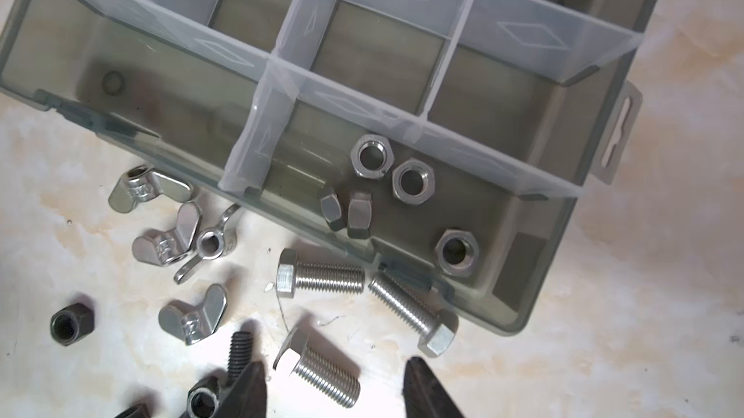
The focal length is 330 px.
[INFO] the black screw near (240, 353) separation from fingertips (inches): 5
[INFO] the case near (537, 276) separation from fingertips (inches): 4
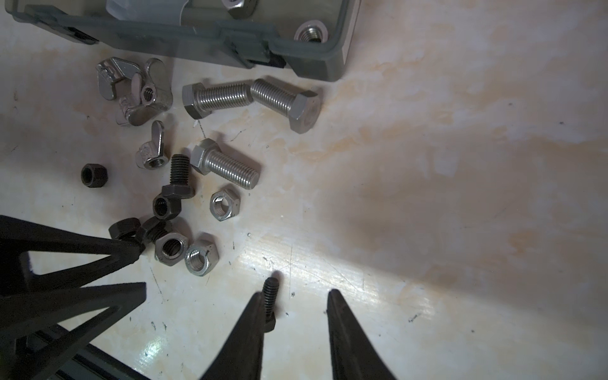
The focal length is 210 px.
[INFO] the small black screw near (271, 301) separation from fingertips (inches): 3
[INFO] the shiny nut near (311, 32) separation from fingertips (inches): 6
